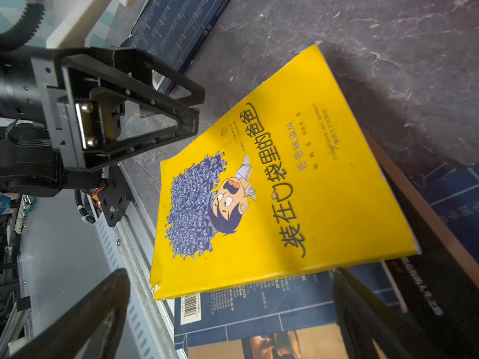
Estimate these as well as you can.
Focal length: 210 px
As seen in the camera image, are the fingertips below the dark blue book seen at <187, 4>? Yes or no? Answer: yes
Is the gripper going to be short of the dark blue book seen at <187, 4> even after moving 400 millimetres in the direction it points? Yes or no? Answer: no
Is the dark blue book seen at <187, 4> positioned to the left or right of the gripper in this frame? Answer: left
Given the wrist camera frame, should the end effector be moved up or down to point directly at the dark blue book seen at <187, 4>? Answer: up
